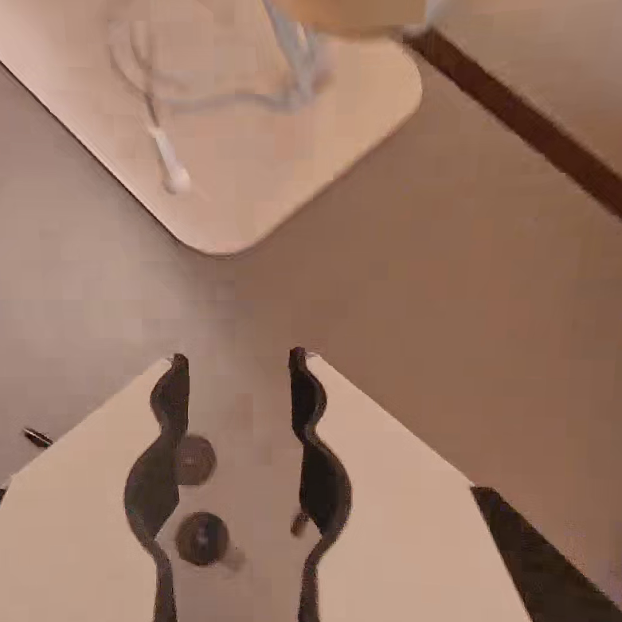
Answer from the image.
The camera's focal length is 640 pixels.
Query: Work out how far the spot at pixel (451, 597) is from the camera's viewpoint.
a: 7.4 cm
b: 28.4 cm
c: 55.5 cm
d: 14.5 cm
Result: a
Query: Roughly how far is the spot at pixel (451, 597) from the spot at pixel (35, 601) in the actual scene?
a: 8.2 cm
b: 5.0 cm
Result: b
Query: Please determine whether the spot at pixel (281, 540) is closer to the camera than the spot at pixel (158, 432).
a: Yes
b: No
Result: b
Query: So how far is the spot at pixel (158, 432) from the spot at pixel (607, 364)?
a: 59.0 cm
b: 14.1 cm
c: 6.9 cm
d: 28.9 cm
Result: d
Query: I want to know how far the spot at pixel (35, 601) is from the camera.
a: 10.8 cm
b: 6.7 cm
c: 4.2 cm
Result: b
